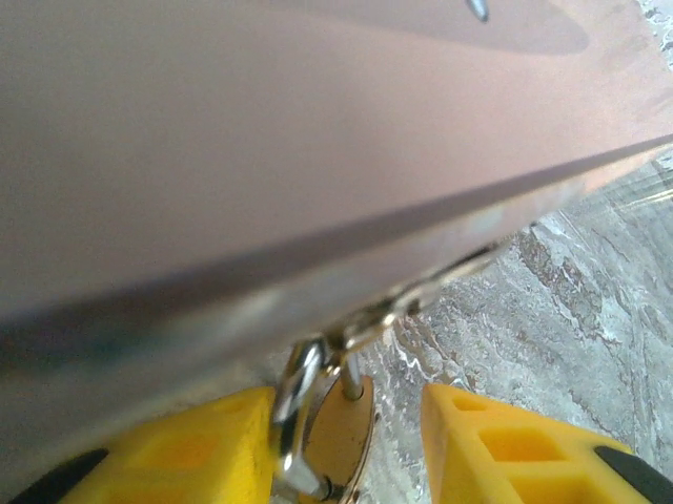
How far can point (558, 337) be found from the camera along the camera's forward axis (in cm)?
21.3

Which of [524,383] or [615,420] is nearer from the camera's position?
[524,383]

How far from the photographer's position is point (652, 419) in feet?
0.858

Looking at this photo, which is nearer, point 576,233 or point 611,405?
point 611,405

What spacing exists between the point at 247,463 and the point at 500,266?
158mm

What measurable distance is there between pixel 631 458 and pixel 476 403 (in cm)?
2.5

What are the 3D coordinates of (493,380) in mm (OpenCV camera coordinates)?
(62, 52, 167)

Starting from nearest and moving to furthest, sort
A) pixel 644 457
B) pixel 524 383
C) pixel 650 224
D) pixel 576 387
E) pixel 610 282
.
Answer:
pixel 524 383 < pixel 576 387 < pixel 644 457 < pixel 610 282 < pixel 650 224

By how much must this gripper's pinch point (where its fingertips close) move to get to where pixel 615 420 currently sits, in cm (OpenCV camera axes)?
(15.2, 5.9, 13.5)

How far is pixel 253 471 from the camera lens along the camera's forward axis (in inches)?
2.93

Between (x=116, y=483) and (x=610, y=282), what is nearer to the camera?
(x=116, y=483)

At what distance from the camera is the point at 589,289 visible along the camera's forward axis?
256mm

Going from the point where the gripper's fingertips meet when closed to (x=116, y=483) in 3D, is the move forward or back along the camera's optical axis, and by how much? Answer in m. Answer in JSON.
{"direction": "back", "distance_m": 0.036}

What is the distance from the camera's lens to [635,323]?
0.960 feet

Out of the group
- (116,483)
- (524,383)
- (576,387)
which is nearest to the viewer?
(116,483)

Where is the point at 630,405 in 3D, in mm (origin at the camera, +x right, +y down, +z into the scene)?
(174, 92, 245)

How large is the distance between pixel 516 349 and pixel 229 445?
0.505 ft

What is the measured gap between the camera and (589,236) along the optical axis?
283 mm

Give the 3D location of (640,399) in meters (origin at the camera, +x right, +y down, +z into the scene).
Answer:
(0.190, 0.093, 0.259)

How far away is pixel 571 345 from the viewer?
0.718ft

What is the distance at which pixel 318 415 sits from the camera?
0.110 meters

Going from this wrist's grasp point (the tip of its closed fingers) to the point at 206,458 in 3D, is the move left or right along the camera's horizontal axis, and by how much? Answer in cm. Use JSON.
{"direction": "left", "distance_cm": 2.2}

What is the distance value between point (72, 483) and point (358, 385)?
0.242 ft

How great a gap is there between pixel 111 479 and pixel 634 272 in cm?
37.6

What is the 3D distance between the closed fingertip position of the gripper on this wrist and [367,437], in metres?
0.030

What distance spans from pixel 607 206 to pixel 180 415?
35.7cm

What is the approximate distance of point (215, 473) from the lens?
0.191ft
